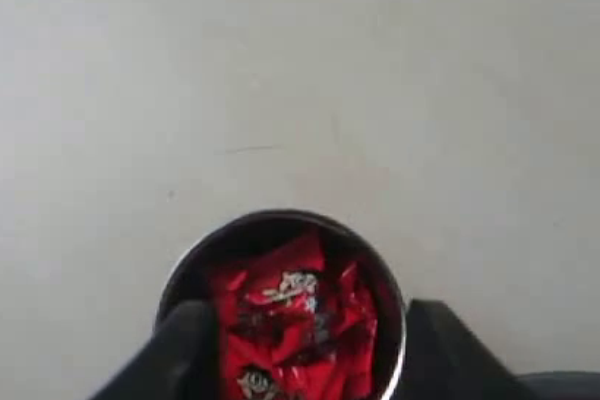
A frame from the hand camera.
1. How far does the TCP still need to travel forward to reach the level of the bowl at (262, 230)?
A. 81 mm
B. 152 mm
A
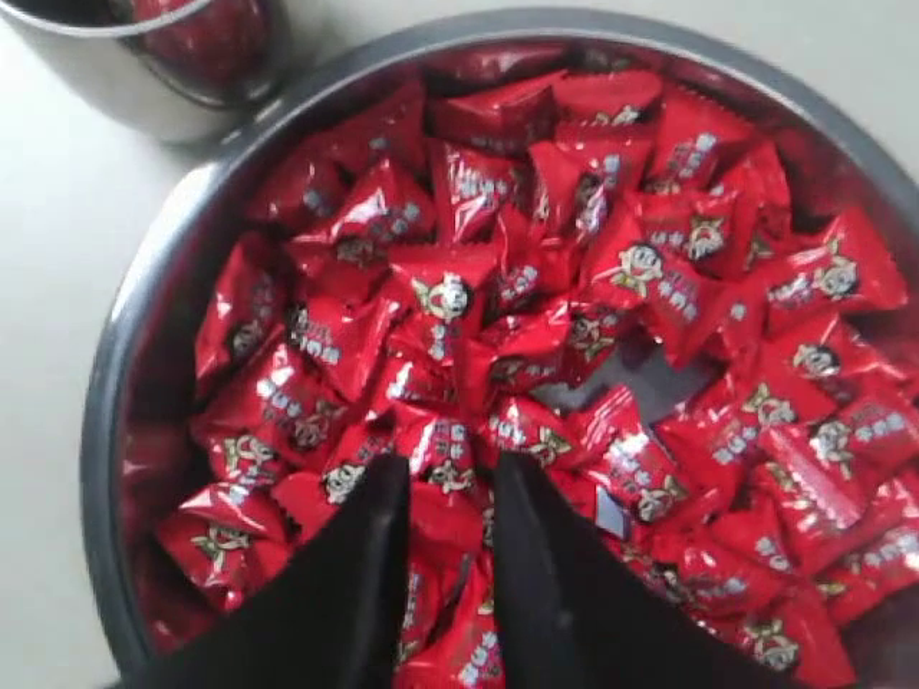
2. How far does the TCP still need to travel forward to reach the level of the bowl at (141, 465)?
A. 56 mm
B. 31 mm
A
